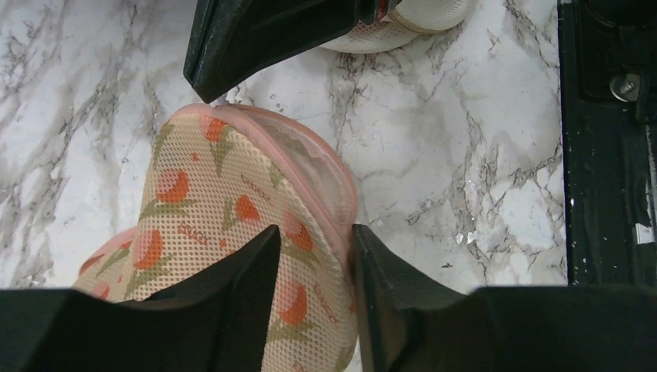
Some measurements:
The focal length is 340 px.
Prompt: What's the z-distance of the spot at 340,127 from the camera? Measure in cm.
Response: roughly 32.4 centimeters

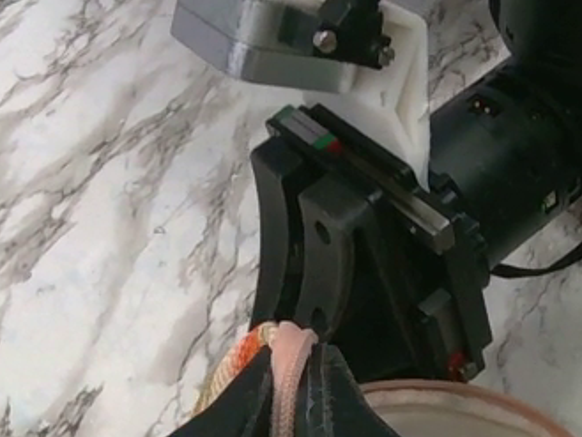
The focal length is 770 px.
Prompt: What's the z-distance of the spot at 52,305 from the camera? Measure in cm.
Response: roughly 47.0 centimeters

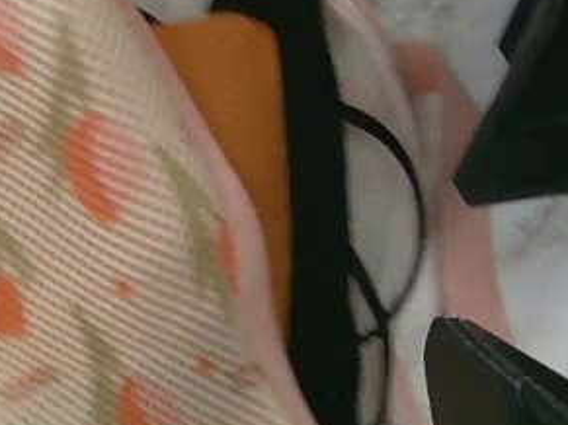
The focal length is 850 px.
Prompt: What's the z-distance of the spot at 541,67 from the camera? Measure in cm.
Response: roughly 19.9 centimeters

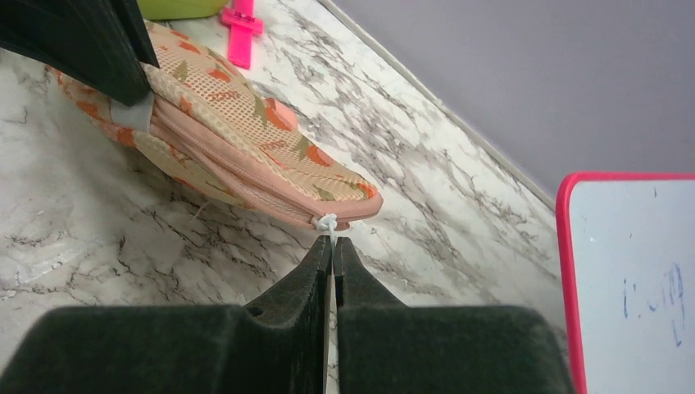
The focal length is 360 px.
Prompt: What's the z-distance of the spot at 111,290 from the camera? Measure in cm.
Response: roughly 22.4 centimeters

